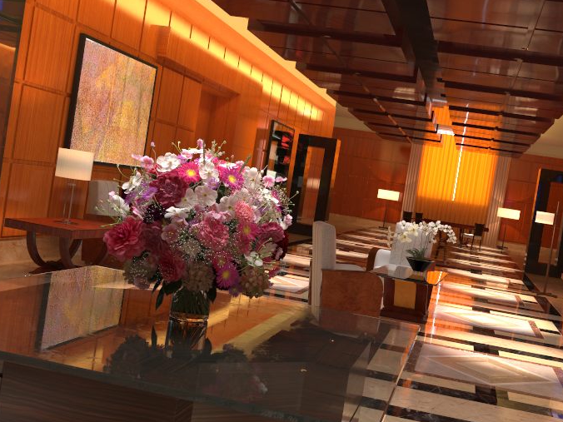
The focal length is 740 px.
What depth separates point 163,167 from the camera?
2.67 metres

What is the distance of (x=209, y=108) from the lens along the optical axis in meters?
13.8

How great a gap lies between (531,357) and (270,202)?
4.86 meters

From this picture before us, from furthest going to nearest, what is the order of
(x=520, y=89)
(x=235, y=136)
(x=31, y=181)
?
(x=235, y=136) → (x=520, y=89) → (x=31, y=181)

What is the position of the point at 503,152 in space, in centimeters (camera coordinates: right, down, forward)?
(728, -191, 2376)

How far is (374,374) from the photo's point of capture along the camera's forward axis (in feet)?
7.46

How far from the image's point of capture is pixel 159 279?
257 centimetres

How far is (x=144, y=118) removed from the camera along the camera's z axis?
405 inches

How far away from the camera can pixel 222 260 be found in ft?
8.28

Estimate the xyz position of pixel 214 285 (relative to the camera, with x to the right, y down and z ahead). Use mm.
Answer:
(-229, 254, 2559)

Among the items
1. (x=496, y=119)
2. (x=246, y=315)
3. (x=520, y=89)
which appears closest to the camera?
(x=246, y=315)

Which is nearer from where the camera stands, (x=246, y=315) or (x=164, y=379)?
(x=164, y=379)

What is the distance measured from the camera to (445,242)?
2397 centimetres

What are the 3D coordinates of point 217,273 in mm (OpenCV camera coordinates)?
(-209, 206, 2458)

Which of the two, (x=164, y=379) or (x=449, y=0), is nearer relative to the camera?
(x=164, y=379)

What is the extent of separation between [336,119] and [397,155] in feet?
9.50

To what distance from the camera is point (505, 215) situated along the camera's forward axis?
27187mm

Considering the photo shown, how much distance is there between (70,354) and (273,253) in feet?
2.75

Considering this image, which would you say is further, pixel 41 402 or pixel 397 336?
pixel 397 336

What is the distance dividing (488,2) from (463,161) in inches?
877

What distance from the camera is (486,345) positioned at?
708cm

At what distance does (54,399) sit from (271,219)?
1.10 meters

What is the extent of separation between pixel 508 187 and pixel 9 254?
2340 centimetres
